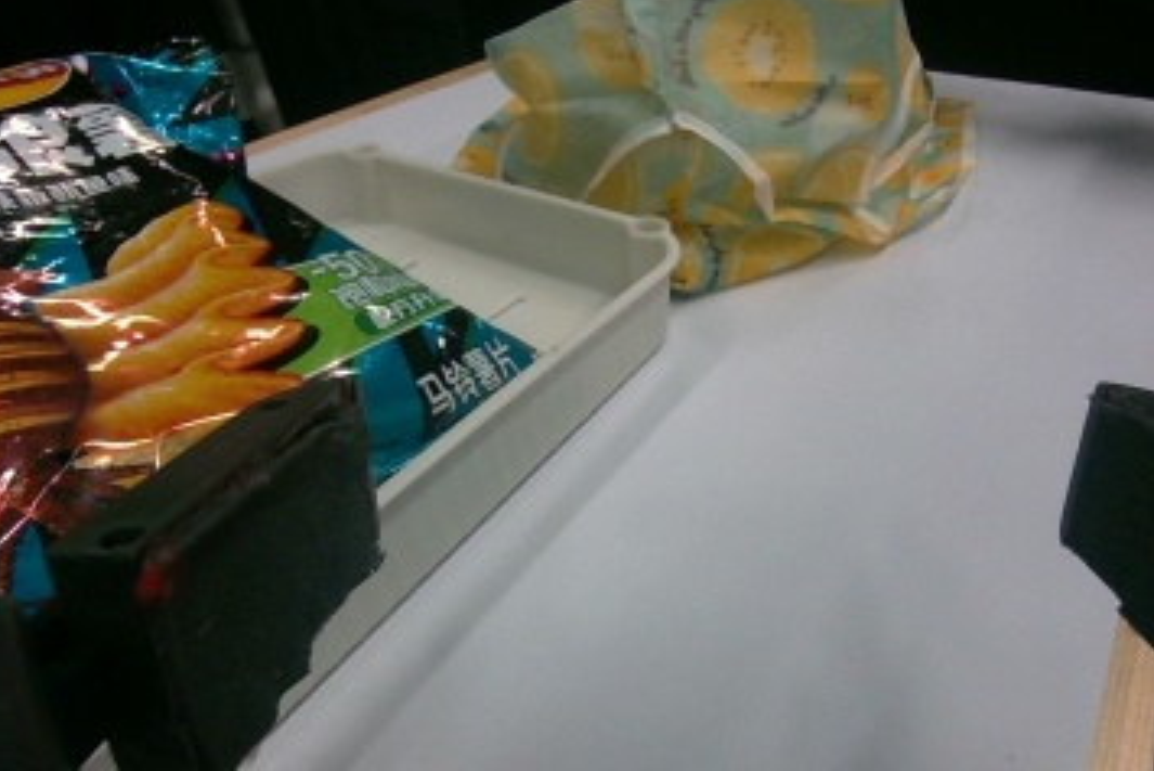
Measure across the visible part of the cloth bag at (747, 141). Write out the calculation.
Real span ~ 29.0 cm
Edge pixels: (466, 141), (970, 141)
Apparent span = 970 - 466 = 504 px
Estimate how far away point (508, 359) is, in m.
0.218
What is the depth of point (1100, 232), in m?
0.348
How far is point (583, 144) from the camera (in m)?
0.295
